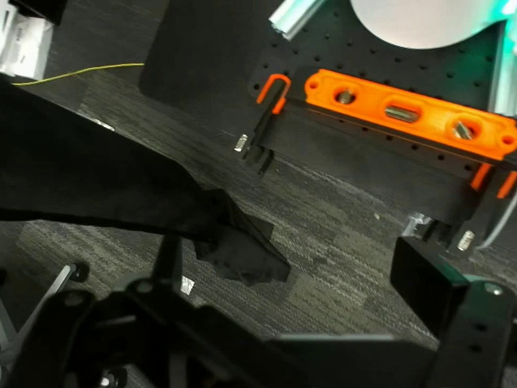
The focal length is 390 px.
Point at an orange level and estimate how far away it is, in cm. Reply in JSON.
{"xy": [480, 132], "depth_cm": 35.6}
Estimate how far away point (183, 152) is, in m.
1.350
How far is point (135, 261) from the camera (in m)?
1.397
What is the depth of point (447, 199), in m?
0.389
